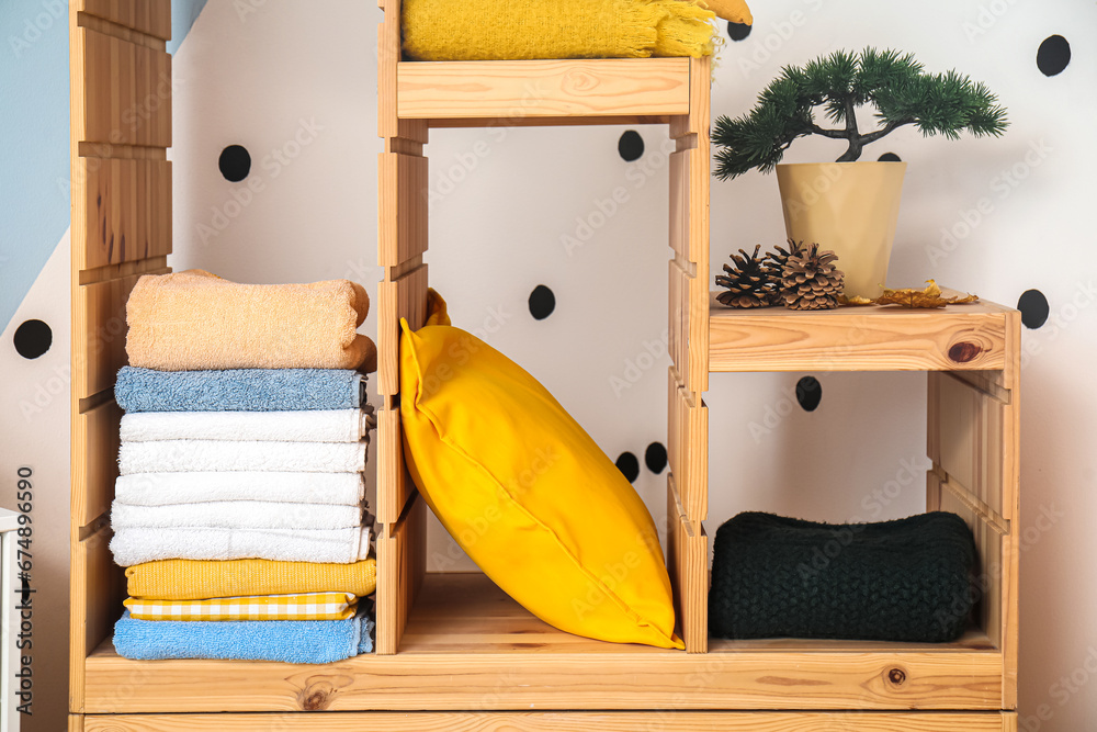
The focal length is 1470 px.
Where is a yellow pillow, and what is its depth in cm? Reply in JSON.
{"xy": [529, 490], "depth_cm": 149.4}
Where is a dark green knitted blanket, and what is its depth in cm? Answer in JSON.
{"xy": [843, 580], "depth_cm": 150.2}
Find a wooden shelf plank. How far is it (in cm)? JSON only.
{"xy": [558, 673], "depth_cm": 147.8}
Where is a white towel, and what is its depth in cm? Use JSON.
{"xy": [240, 544], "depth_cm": 146.8}
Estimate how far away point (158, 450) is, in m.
1.471
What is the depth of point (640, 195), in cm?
181.9
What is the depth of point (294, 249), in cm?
181.9
